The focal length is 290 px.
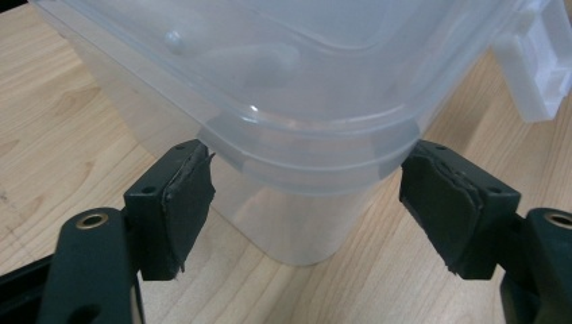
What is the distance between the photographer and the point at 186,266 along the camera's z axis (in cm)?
15.5

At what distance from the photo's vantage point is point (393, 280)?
0.498 feet

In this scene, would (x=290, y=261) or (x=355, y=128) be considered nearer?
(x=355, y=128)

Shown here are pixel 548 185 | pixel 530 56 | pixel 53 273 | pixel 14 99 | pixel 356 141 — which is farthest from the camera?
pixel 14 99

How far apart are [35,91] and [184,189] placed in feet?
0.79

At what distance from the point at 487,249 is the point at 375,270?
8.9cm

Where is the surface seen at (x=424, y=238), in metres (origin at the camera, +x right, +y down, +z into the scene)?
(0.078, 0.043, 0.165)

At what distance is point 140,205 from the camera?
0.07 metres

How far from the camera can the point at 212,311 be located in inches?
5.63

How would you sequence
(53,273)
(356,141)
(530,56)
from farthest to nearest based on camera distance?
(530,56), (356,141), (53,273)

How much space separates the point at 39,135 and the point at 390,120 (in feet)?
0.79

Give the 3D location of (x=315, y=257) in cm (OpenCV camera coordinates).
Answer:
(1.5, 4.8, 14.8)

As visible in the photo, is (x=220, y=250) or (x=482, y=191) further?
(x=220, y=250)

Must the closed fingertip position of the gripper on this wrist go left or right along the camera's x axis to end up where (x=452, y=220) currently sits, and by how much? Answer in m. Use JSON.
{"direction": "right", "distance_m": 0.035}

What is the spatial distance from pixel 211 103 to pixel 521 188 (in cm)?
20.2

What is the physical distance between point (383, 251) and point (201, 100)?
0.418ft

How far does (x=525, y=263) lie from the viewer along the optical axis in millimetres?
64

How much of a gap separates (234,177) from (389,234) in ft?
0.34

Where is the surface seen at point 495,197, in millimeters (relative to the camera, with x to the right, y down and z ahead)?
(49, 8, 68)

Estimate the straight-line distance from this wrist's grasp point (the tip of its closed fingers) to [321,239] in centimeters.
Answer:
3.1

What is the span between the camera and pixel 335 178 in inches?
3.01

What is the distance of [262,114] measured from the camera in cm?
7.5

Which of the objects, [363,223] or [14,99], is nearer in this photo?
[363,223]

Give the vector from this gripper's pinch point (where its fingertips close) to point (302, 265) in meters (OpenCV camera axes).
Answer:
(-0.001, 0.052, 0.043)

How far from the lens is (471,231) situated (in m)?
0.07

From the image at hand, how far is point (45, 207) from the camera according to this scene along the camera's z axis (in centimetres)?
17.5

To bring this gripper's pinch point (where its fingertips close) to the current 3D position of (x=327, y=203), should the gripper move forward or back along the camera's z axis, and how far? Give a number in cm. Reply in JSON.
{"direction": "back", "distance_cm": 2.4}
